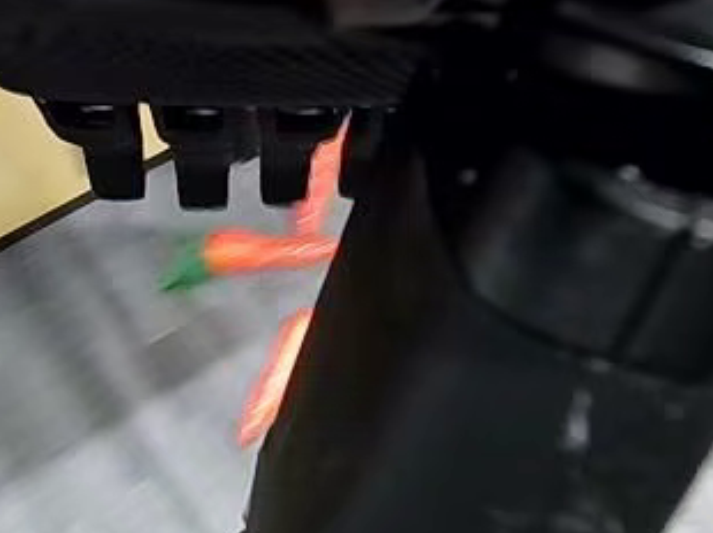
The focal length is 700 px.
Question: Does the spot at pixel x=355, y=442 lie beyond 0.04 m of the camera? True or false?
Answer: True.

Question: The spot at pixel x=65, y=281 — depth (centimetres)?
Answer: About 68.7 cm.

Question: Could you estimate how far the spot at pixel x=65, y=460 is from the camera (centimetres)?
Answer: About 62.1 cm.

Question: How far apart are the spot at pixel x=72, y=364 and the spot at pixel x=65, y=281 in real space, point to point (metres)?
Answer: About 0.089 m.

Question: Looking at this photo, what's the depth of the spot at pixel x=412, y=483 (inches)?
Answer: About 2.5 in.

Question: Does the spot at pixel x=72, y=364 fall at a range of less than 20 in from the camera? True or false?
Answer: False.

